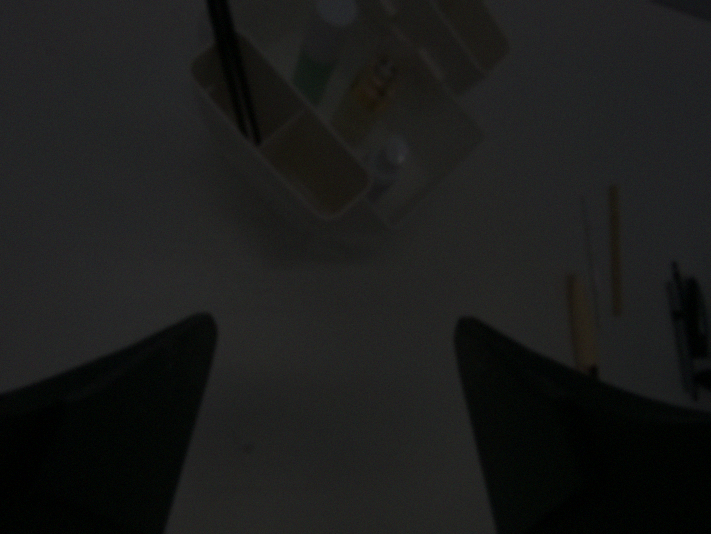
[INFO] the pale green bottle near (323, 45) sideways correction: Left 16 mm.
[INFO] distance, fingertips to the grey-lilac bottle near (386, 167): 194 mm.
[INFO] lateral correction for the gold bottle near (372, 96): Right.
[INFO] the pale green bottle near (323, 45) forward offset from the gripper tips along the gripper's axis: 249 mm.
